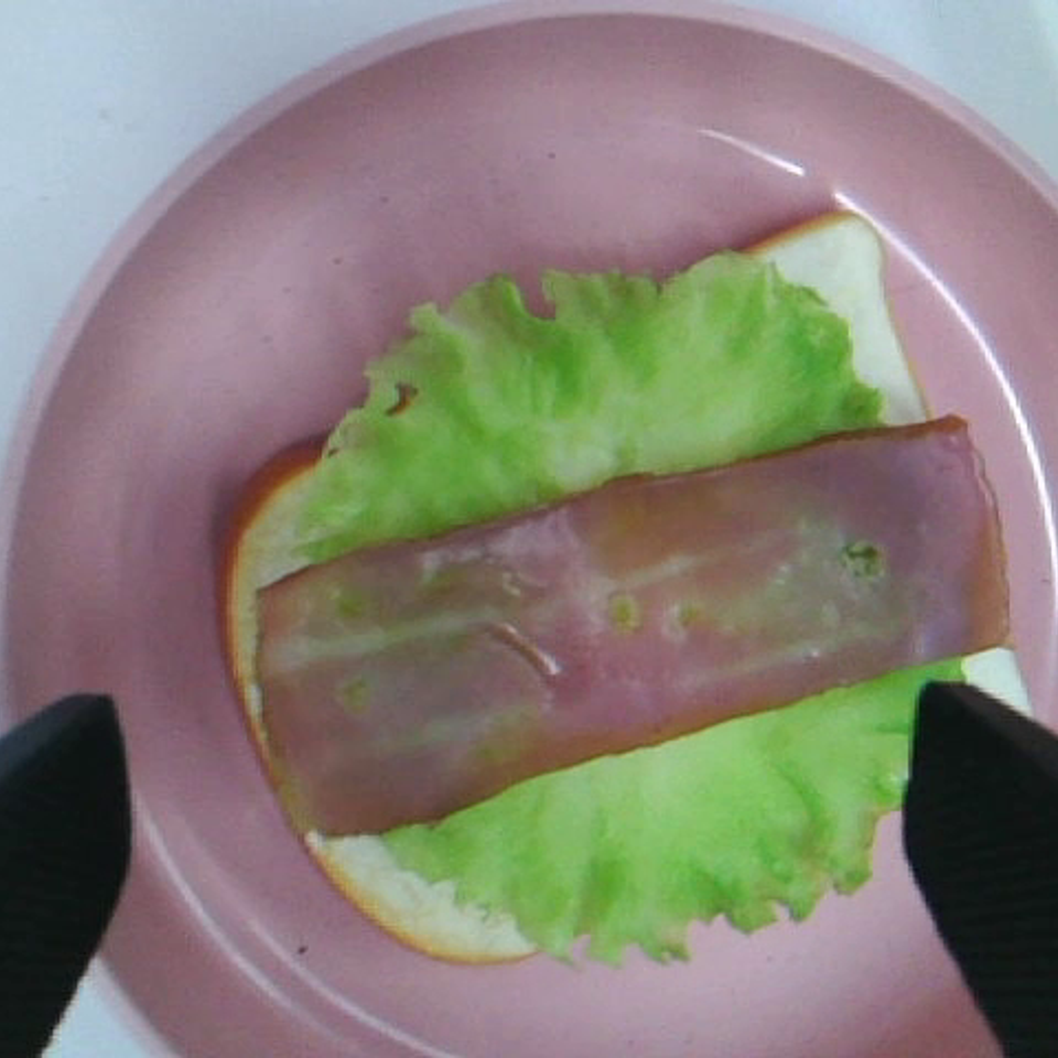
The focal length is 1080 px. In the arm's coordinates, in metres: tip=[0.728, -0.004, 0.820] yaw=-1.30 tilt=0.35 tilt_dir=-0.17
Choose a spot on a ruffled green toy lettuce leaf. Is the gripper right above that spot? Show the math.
Ruffled green toy lettuce leaf: pixel (503, 408)
Spot straight below the gripper: (460, 666)
Offset right in the picture ≈ 0.008 m
Offset up in the picture ≈ 0.040 m
Picture right, in the arm's axes = (cos(yaw), sin(yaw)) = (cos(-1.30), sin(-1.30)) = (0.267, -0.964)
Picture up, in the arm's axes = (-sin(yaw), cos(yaw)) = (0.964, 0.267)
Move = offset right × picture right + offset up × picture up = 0.008 × (0.267, -0.964) + 0.040 × (0.964, 0.267) = (0.041, 0.003) m
Target = tip + move = (0.728, -0.004) + (0.041, 0.003) = (0.769, -0.001) m
Distance to move = √(0.041² + 0.003²) = 0.041 m
Lined up (within 0.02 m)? 0.041 ≥ 0.02, so no
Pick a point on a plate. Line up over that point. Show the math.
Plate: pixel (512, 137)
Spot straight below the gripper: (460, 666)
Offset right in the picture ≈ 0.011 m
Offset up in the picture ≈ 0.088 m
Picture right, in the arm's axes = (cos(yaw), sin(yaw)) = (cos(-1.30), sin(-1.30)) = (0.267, -0.964)
Picture up, in the arm's axes = (-sin(yaw), cos(yaw)) = (0.964, 0.267)
Move = offset right × picture right + offset up × picture up = 0.011 × (0.267, -0.964) + 0.088 × (0.964, 0.267) = (0.088, 0.013) m
Target = tip + move = (0.728, -0.004) + (0.088, 0.013) = (0.816, 0.009) m
Distance to move = √(0.088² + 0.013²) = 0.089 m
Lined up to begin with (within 0.02 m)? 0.089 ≥ 0.02, so no
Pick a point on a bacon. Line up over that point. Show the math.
Bacon: pixel (631, 616)
Spot straight below the gripper: (460, 666)
Offset right in the picture ≈ 0.026 m
Offset up in the picture ≈ 0.008 m
Picture right, in the arm's axes = (cos(yaw), sin(yaw)) = (cos(-1.30), sin(-1.30)) = (0.267, -0.964)
Picture up, in the arm's axes = (-sin(yaw), cos(yaw)) = (0.964, 0.267)
Move = offset right × picture right + offset up × picture up = 0.026 × (0.267, -0.964) + 0.008 × (0.964, 0.267) = (0.015, -0.023) m
Target = tip + move = (0.728, -0.004) + (0.015, -0.023) = (0.743, -0.027) m
Distance to move = √(0.015² + (-0.023)²) = 0.027 m
Lined up to begin with (within 0.02 m)? 0.027 ≥ 0.02, so no
